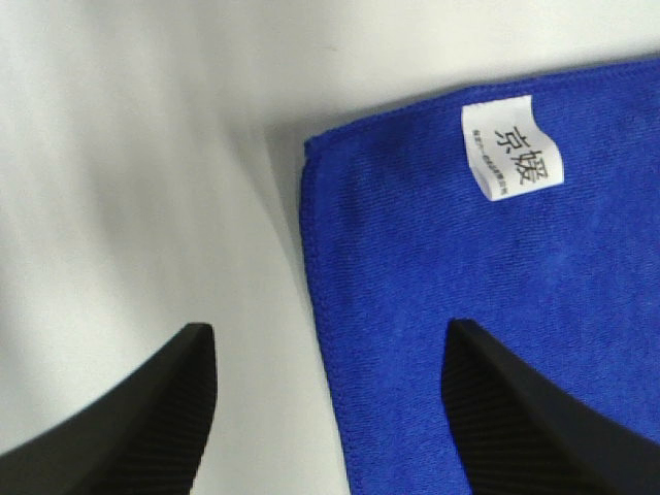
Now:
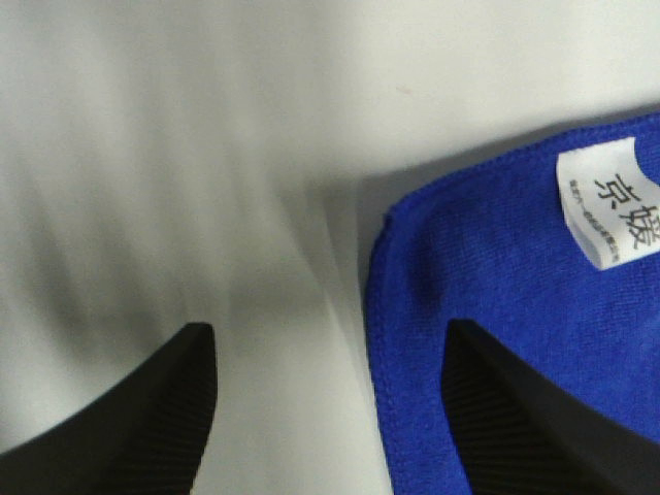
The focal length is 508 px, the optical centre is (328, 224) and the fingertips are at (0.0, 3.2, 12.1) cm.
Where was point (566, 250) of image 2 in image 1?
[474, 191]
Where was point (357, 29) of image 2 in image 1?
out of view
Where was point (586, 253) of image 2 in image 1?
[482, 188]
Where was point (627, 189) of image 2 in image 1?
[521, 138]
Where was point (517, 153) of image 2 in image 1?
[425, 103]
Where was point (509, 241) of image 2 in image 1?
[424, 181]
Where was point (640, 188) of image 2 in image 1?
[533, 137]
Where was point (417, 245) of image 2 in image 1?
[344, 180]
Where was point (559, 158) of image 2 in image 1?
[463, 110]
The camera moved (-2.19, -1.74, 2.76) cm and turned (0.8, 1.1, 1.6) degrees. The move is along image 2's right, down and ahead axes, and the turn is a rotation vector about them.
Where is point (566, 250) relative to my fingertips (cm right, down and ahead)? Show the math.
In image 1: (474, 191)
Lens distortion: small
Corrected for the turn = (474, 191) rotated by (-0.8, -1.1, -1.6) degrees = (463, 194)
Shift in x = 463 - 566 = -103 px
Pixels from centre = 463 - 328 = 135 px
Depth = (focal length * move right - pixels from centre * move ahead) / shift = (508 * (-2.19) - 135 * 2.76) / (-103) = (-1112.52 - 372.6) / (-103) = -1485.12 / (-103) = 14.4 cm
Right of the camera = (x - centre x) * depth / focal length = (566 - 328) * 14.4 / 508 = 6.7 cm
Down from the camera = (y - centre y) * depth / focal length = (250 - 224) * 14.4 / 508 = 0.7 cm
From the fingertips = (right, down, depth) - fingertips = (6.7, 0.7, 14.4) - (0.0, 3.2, 12.1) = (6.7, -2.5, 2.3) cm
Between the fingers? no
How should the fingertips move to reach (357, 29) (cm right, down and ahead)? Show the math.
In image 1: out of view, so can't triangulate
Estimated depth: about 11.8 cm
Right of the camera = (x - centre x) * depth / focal length = (357 - 328) * 11.8 / 508 = 0.7 cm
Down from the camera = (y - centre y) * depth / focal length = (29 - 224) * 11.8 / 508 = -4.5 cm
From the fingertips = (right, down, depth) - fingertips = (0.7, -4.5, 11.8) - (0.0, 3.2, 12.1) = (0.7, -7.7, -0.3) cm
Between the fingers? no
